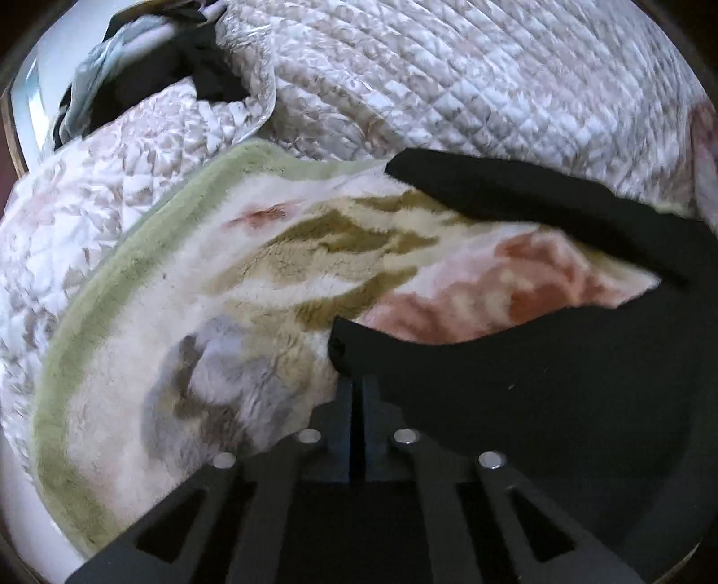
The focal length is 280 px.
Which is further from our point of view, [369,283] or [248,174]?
[248,174]

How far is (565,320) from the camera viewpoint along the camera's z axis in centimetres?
12.7

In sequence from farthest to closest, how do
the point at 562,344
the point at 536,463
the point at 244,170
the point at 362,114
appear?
1. the point at 362,114
2. the point at 244,170
3. the point at 562,344
4. the point at 536,463

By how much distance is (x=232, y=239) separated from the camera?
200mm

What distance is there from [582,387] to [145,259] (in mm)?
291

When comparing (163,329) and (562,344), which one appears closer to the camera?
(562,344)

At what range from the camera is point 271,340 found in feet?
0.409

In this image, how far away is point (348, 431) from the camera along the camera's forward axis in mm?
81

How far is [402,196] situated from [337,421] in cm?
18.7

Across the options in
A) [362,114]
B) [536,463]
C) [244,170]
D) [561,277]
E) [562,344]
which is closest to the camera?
[536,463]

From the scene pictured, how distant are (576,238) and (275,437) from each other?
0.914 ft

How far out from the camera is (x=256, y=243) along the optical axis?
0.588ft

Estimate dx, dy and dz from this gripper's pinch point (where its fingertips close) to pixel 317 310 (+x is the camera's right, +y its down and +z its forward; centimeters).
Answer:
(-1.8, -3.4, 0.6)

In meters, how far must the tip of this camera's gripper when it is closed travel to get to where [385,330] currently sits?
0.034

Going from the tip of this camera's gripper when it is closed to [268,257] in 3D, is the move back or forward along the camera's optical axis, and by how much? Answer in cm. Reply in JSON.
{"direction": "forward", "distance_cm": 2.6}

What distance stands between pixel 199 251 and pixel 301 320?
0.432ft

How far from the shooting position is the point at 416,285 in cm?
17.4

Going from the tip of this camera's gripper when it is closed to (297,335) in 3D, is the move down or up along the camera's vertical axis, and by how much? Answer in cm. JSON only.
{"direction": "up", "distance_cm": 2.2}

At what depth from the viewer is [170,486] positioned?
3.25 inches

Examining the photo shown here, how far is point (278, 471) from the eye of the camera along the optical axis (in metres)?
0.061

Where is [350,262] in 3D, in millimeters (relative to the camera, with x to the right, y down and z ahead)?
(-3, -28, 167)

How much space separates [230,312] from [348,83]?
1.108 feet

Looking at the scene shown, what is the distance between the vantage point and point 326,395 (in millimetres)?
116

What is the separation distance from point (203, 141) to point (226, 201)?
0.099 meters

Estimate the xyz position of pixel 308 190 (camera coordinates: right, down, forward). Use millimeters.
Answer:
(-48, -121, 263)

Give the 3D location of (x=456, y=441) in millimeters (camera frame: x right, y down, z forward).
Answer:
(41, 55, 98)

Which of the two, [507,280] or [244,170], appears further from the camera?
[244,170]
